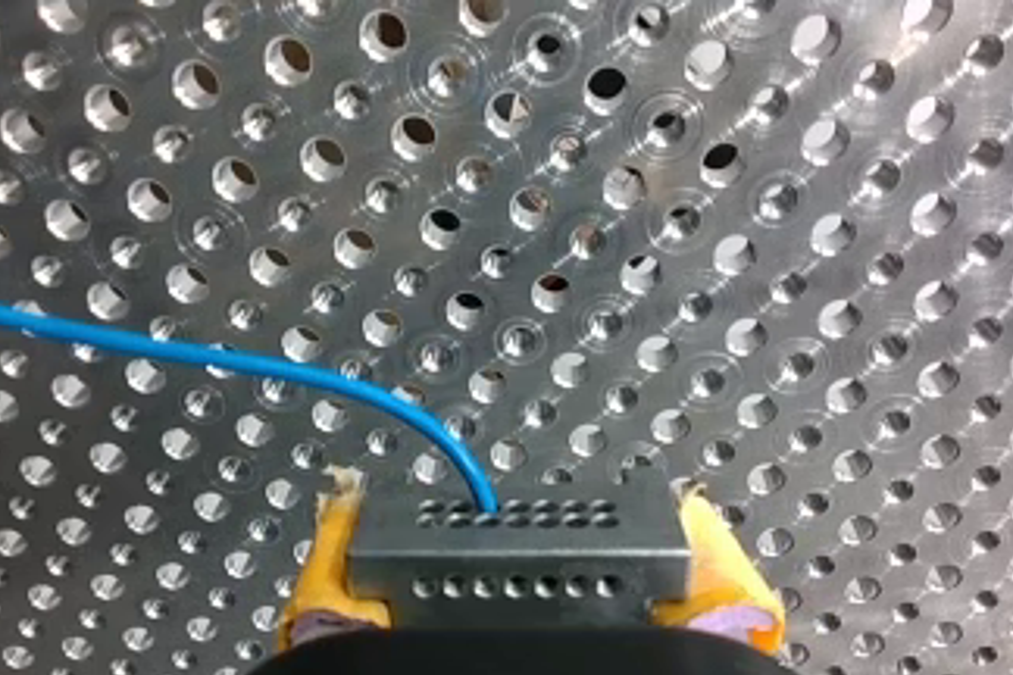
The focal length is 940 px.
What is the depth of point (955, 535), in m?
0.24
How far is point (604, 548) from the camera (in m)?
0.11
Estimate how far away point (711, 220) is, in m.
0.20
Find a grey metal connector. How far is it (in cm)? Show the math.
Location: (523, 529)
Endpoints: (351, 551), (685, 544)
Apparent span = sqrt((685 - 351)^2 + (551 - 544)^2) = 334 px
True span ≈ 4.0 cm
Distance from the camera = focal length * true span / apparent span = 940 * 4.0 / 334 = 11.3 cm
